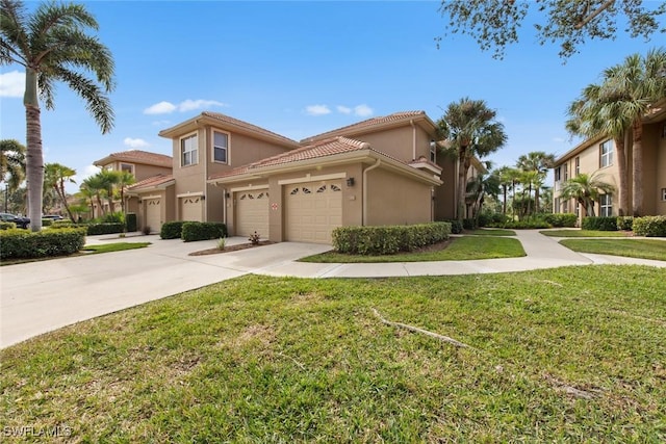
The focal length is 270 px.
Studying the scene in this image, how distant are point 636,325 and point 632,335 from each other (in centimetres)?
36

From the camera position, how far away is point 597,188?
18203mm

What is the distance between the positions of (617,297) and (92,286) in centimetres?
941

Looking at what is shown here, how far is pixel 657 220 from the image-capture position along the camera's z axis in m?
12.6

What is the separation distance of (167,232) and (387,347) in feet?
47.7

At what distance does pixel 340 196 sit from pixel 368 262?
11.1 feet

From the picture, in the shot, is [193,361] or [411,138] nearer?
[193,361]

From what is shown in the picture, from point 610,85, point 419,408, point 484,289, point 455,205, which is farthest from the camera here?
point 455,205

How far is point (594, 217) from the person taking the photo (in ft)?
54.6

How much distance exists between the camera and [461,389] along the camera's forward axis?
2.35m

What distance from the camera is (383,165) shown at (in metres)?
9.81

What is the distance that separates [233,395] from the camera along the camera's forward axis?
91.1 inches

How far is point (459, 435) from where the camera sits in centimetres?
191

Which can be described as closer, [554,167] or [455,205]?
[455,205]

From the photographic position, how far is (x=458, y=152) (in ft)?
58.7

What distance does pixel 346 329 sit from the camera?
11.0ft

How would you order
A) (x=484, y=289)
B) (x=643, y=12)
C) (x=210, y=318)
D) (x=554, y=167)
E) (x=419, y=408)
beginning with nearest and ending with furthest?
(x=419, y=408) < (x=210, y=318) < (x=484, y=289) < (x=643, y=12) < (x=554, y=167)

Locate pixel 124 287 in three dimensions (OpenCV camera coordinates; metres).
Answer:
(-4.12, 1.29, 5.39)

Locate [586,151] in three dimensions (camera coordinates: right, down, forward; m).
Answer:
(19.45, -5.43, 20.94)

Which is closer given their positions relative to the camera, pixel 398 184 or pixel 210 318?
pixel 210 318

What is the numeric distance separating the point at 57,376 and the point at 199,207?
1441 cm

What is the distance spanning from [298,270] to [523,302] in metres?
4.42

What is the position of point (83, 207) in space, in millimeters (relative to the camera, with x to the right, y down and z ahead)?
(-23330, -1364, 25531)
